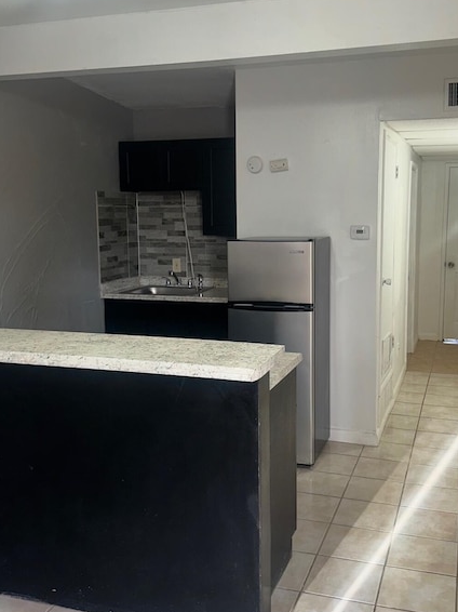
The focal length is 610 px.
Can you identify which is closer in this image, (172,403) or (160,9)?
(172,403)

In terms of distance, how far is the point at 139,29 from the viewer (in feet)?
9.64

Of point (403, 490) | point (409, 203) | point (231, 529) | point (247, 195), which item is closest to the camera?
point (231, 529)

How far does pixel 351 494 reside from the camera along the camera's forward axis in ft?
10.7

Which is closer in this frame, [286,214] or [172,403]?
[172,403]

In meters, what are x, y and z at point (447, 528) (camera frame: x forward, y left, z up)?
(2.89, -1.05, -1.06)

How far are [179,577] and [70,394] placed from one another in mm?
747

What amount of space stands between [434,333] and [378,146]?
152 inches

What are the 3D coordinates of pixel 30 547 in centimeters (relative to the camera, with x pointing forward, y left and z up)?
(236, 75, -91)

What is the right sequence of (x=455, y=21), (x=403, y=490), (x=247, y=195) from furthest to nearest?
1. (x=247, y=195)
2. (x=403, y=490)
3. (x=455, y=21)

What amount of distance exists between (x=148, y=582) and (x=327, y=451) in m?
1.85

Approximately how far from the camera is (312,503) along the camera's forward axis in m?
3.17

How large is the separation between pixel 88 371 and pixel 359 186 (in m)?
2.18

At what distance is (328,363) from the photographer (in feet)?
12.7

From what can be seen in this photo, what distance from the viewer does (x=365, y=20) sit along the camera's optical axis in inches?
103

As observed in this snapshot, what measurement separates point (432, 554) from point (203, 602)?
1.12 meters

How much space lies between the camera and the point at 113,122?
4962mm

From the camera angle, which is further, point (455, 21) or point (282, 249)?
point (282, 249)

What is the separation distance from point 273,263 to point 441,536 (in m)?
1.65

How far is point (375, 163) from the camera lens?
11.8ft

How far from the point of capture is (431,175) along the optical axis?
21.5 feet

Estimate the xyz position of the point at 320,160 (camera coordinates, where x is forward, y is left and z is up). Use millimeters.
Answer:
(3697, -564, 898)

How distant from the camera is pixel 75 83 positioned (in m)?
4.30
